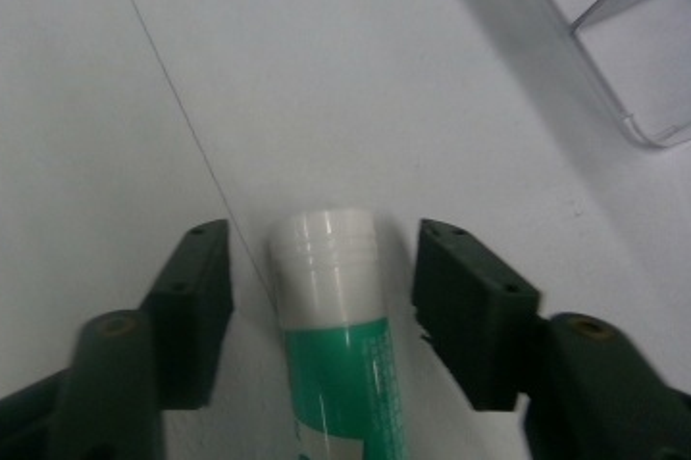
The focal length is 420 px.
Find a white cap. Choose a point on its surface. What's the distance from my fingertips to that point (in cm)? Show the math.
Where the fingertips would meet: at (318, 260), depth ≈ 11.2 cm
White cap: at (322, 243), depth ≈ 8.6 cm
Ahead = object depth - fingertip depth = 8.6 - 11.2 = -2.6 cm
Right of the fingertips ≈ -0.1 cm
Down from the fingertips ≈ -0.5 cm
Distance = √(ahead² + right² + down²) = √((-2.6)² + (-0.1)² + (-0.5)²) = 2.6 cm
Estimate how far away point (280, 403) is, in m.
0.107
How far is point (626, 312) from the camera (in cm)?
10.8
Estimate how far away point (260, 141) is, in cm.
11.5
